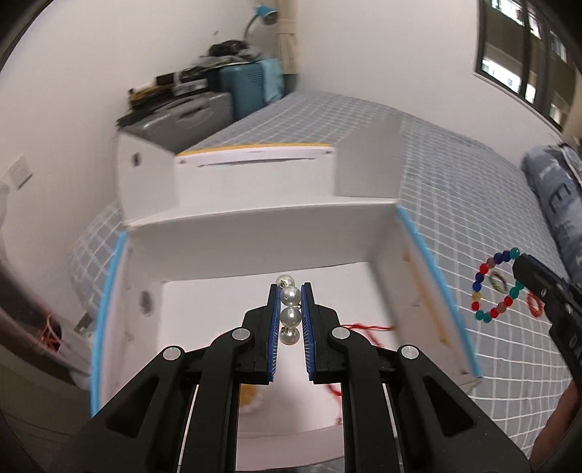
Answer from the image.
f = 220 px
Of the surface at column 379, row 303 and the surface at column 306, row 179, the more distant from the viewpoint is the surface at column 306, row 179.
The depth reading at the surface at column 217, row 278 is 31.1cm.
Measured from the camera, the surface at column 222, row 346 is 7.1cm away.
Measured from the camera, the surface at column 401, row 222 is 25.0cm away.
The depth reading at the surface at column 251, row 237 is 26.0cm.
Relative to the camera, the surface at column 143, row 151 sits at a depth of 26.0cm.
